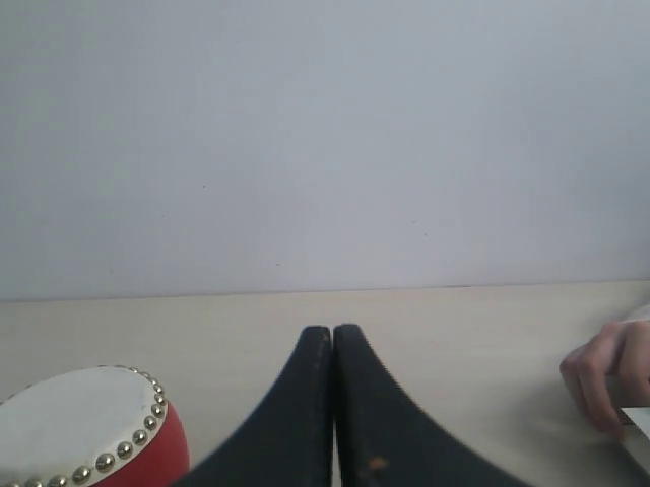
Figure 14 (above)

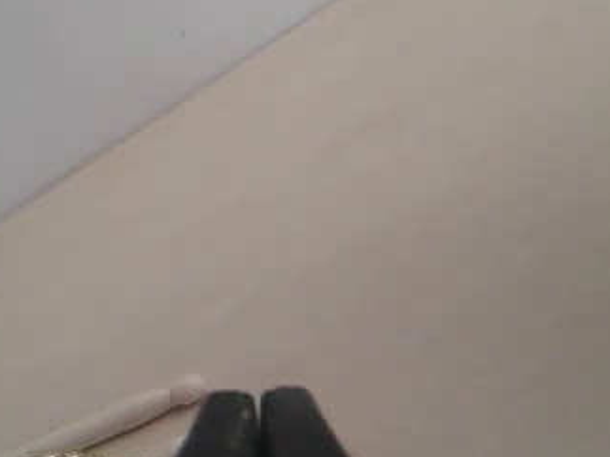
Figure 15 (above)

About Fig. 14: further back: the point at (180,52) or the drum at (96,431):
point at (180,52)
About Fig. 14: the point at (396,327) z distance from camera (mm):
606
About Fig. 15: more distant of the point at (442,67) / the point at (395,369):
point at (442,67)
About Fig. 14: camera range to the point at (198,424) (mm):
459
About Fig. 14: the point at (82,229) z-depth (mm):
674
